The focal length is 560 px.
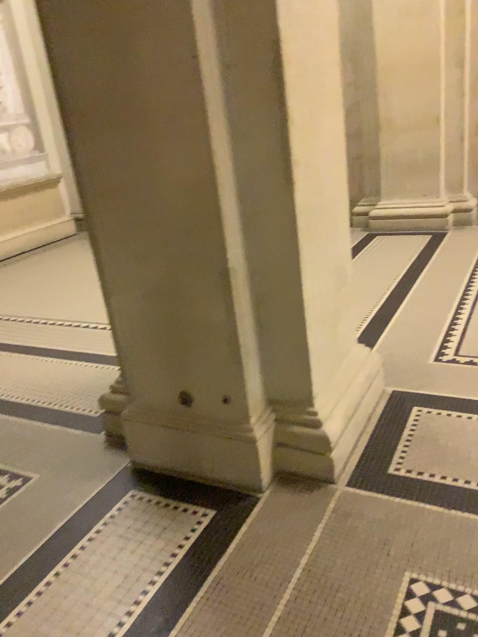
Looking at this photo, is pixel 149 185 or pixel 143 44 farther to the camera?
pixel 149 185

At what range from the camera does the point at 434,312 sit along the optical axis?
335 centimetres

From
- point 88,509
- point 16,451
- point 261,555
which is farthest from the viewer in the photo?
point 16,451

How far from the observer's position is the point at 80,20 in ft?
5.53

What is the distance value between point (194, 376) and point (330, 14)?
4.63ft

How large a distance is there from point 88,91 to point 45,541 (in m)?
1.52

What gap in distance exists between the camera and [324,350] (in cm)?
218

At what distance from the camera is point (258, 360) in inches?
81.1

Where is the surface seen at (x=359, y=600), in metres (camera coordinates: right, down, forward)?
(0.34, 0.79, 1.58)

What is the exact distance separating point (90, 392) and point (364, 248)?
2869mm

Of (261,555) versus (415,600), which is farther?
(261,555)

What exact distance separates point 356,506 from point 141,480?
84 centimetres

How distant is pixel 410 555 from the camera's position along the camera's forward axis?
1.71 metres

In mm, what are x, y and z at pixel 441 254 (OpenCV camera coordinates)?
(1598, -505, 4421)

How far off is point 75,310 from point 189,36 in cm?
308

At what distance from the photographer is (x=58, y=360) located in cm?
343

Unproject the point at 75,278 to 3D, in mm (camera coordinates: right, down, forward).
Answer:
(-1452, -356, 4990)

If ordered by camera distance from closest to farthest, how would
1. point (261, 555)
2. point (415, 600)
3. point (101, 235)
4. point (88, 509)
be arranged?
point (415, 600)
point (261, 555)
point (101, 235)
point (88, 509)

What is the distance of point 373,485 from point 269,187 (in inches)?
43.6

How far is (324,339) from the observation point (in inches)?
85.7

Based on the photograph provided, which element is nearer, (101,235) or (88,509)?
(101,235)

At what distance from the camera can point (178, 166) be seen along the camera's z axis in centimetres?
173

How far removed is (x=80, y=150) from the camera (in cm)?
187
